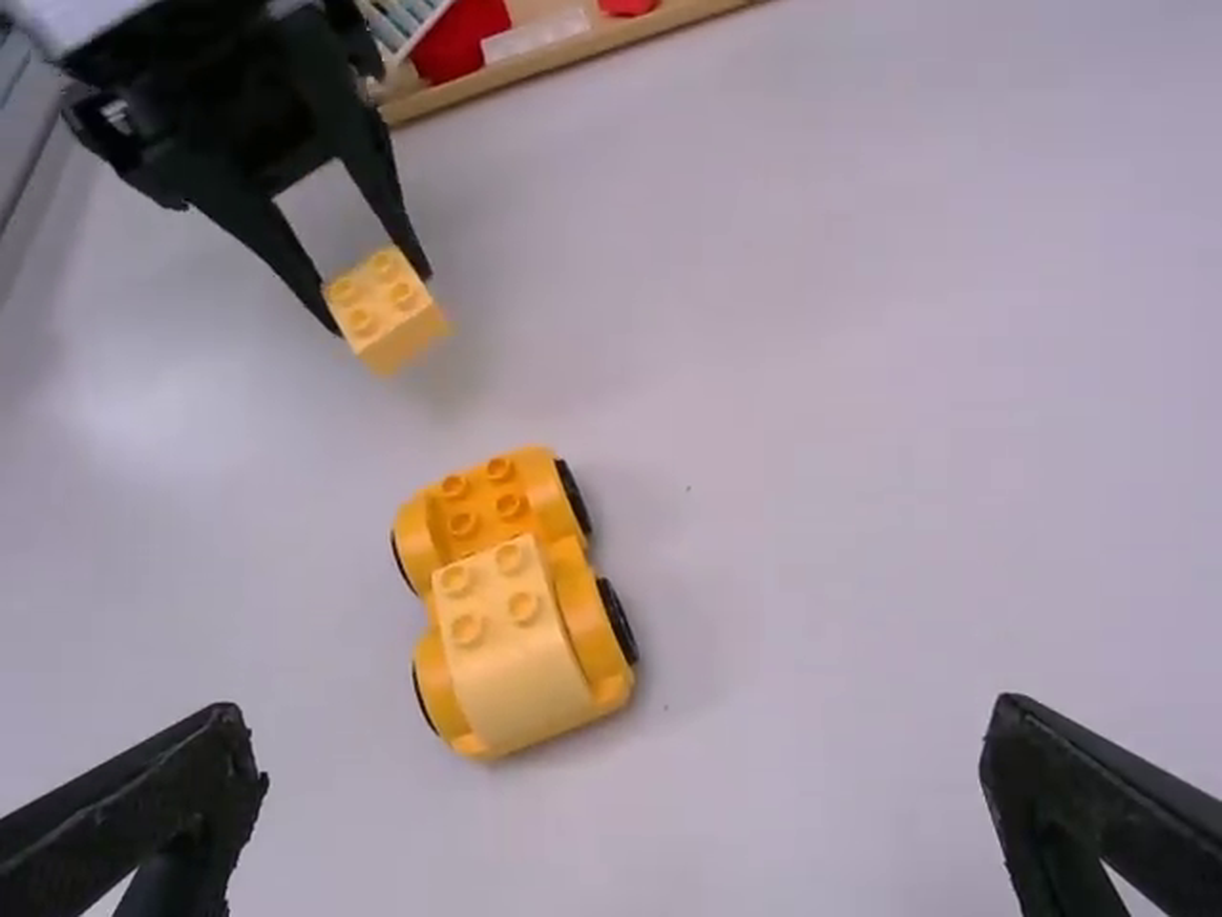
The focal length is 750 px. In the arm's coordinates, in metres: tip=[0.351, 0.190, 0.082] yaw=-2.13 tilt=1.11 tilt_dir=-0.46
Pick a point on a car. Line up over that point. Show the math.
Car: pixel (510, 608)
Spot straight below the gripper: (716, 884)
Offset right in the picture ≈ -0.045 m
Offset up in the picture ≈ 0.061 m
Picture right, in the arm's axes = (cos(yaw), sin(yaw)) = (cos(-2.13), sin(-2.13)) = (-0.531, -0.848)
Picture up, in the arm's axes = (-sin(yaw), cos(yaw)) = (0.848, -0.531)
Move = offset right × picture right + offset up × picture up = -0.045 × (-0.531, -0.848) + 0.061 × (0.848, -0.531) = (0.076, 0.006) m
New position = tip + move = (0.351, 0.190) + (0.076, 0.006) = (0.427, 0.196) m
Length of the move = √(0.076² + 0.006²) = 0.076 m
Lined up to begin with (within 0.02 m)? 0.076 ≥ 0.02, so no
